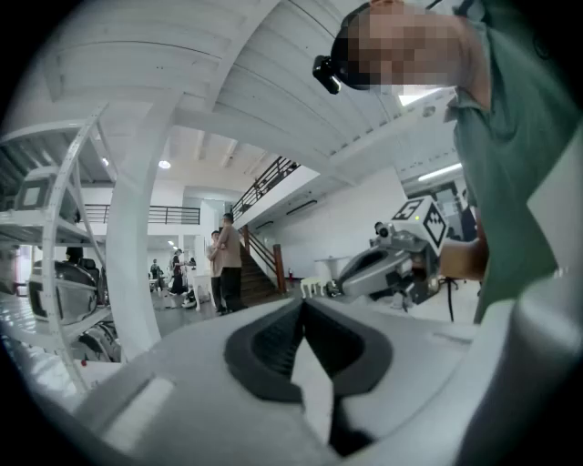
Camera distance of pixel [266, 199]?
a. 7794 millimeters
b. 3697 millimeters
b
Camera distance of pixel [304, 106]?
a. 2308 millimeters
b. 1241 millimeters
b
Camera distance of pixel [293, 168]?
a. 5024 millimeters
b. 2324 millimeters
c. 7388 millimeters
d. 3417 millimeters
d
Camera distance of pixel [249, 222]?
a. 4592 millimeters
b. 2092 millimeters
a
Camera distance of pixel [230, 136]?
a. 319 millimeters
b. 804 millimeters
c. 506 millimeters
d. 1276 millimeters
d
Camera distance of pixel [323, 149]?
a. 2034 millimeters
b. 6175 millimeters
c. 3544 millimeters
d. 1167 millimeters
a
